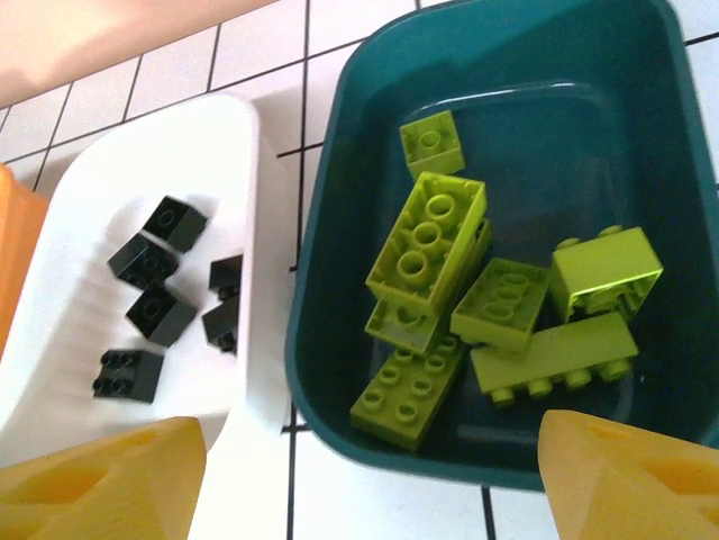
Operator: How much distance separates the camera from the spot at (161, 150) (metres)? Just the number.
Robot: 0.327
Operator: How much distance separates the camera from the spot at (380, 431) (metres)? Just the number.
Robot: 0.185
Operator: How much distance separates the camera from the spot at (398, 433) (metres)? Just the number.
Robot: 0.180
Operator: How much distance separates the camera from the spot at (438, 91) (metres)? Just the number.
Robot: 0.290
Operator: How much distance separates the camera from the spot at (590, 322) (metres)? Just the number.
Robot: 0.185
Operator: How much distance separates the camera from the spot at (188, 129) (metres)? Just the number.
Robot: 0.312
